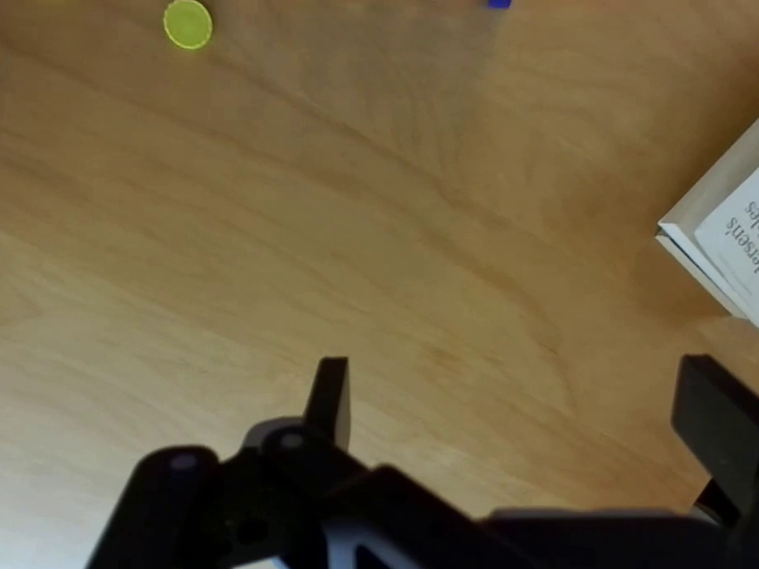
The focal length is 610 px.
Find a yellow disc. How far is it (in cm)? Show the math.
Location: (188, 31)
Edges: (164, 24), (212, 24)
Size in pixels = 212 - 164 = 48 px
Actual size: about 3.2 cm
Distance = focal length * actual size / size in pixels = 610 * 3.2 / 48 = 40.7 cm
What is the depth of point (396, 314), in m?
0.496
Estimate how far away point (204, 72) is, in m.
0.435
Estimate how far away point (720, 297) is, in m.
0.516
